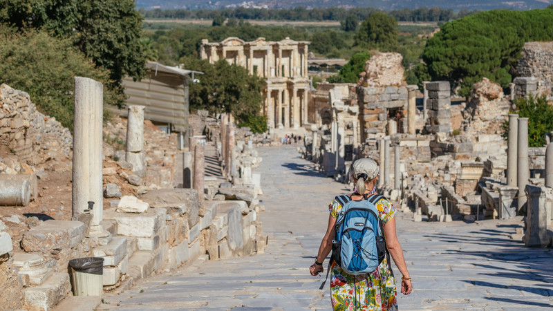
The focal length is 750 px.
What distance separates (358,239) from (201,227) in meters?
6.33

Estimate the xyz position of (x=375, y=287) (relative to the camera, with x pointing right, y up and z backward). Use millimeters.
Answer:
(693, -926, -5262)

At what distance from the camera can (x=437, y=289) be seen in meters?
7.62

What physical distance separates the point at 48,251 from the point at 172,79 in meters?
26.8

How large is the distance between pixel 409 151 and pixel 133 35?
11473 mm

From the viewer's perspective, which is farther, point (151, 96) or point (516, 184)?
point (151, 96)

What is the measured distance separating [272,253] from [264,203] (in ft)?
34.5

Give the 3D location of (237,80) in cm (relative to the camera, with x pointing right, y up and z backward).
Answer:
(-303, 581, -5797)

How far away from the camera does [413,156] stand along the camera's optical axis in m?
29.1

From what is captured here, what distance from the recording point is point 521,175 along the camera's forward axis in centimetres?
1706

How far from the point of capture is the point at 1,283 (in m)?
5.74

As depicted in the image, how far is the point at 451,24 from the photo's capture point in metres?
70.4

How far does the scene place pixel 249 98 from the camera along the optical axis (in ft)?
196

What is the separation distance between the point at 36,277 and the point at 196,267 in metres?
4.05

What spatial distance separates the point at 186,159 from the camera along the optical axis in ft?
65.5

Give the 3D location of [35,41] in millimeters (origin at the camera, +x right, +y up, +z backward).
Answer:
(-6284, 2966, -19516)

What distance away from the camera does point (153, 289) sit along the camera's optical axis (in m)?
7.86

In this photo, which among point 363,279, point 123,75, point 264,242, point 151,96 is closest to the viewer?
point 363,279

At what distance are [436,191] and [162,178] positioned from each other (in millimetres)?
8002

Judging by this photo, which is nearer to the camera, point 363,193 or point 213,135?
point 363,193

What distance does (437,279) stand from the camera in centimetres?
833

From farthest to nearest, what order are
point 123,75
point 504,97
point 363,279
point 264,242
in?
point 504,97, point 123,75, point 264,242, point 363,279

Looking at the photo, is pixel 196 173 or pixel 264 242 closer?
pixel 264 242
